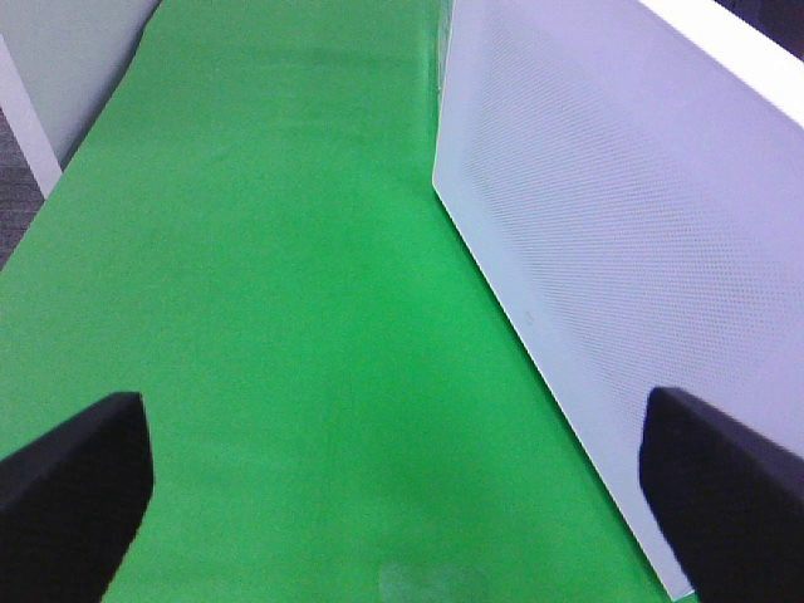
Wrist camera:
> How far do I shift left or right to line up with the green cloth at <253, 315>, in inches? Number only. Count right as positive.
-4.1
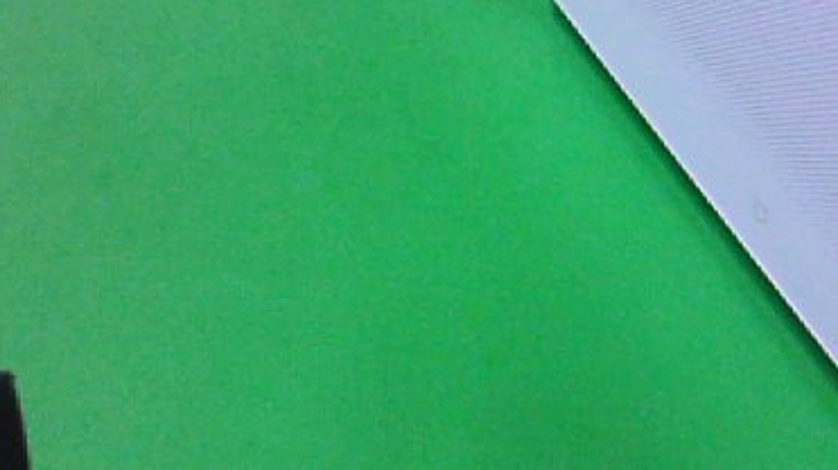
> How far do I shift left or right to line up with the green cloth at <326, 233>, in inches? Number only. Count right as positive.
-2.3
